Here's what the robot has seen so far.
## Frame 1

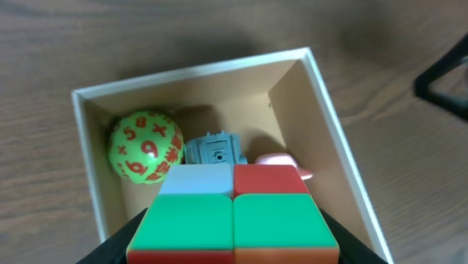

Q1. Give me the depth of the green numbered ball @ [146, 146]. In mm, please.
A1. About 213 millimeters.

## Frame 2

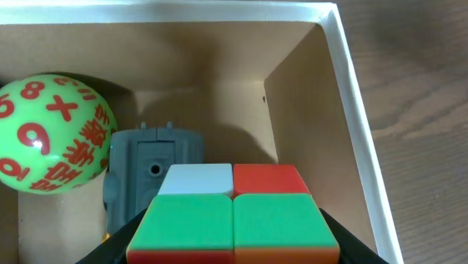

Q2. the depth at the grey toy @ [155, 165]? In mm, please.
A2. About 127 millimeters.

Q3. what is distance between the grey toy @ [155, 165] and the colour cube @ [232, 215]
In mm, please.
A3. About 66 millimeters.

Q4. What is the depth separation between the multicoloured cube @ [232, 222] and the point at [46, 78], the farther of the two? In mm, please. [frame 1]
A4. About 203 millimeters.

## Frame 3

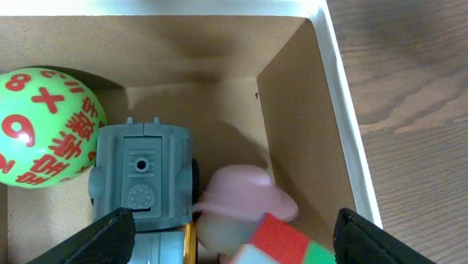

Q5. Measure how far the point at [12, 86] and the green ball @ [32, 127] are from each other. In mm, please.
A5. About 23 millimeters.

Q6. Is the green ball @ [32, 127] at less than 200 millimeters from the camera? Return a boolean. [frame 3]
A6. True

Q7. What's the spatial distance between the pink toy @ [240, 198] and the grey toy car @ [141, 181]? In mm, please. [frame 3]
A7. About 56 millimeters.

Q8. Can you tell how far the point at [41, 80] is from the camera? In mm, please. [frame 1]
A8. About 272 millimeters.

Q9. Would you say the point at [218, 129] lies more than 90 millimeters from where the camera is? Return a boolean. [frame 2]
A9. True

